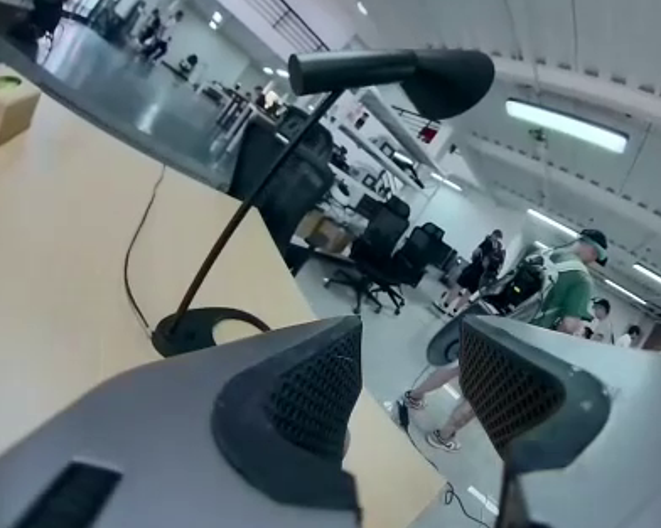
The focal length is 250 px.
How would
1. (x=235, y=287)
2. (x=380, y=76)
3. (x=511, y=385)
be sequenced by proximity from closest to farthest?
(x=511, y=385) → (x=380, y=76) → (x=235, y=287)

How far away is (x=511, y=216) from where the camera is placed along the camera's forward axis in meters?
3.39

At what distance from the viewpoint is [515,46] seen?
1236 mm

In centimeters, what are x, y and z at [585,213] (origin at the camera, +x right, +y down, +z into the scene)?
(410.6, -57.8, 278.3)

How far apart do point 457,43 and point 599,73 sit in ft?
4.79

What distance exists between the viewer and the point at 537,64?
1.23m

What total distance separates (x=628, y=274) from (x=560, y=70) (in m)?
4.05

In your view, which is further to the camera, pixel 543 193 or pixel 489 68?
pixel 543 193

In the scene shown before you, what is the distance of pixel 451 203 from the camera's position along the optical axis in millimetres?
3727

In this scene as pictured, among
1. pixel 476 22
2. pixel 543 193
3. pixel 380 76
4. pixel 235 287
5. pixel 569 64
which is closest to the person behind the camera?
pixel 380 76

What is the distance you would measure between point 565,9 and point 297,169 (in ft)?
6.60

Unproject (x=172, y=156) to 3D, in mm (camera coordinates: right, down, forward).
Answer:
(-1539, -905, 2221)

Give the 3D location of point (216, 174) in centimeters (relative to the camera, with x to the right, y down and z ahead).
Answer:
(-120.2, -84.8, 254.0)

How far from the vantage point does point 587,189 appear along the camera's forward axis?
2212 mm

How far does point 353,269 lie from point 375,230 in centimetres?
75.3

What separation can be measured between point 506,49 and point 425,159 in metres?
1.85

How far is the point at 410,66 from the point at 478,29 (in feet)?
7.89

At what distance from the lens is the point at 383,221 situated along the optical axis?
8.885 feet

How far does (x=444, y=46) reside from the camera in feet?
6.25

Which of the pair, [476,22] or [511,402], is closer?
[511,402]

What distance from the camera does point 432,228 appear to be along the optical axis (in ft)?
10.00

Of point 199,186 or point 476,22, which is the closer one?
point 199,186

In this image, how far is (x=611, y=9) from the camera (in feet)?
1.21
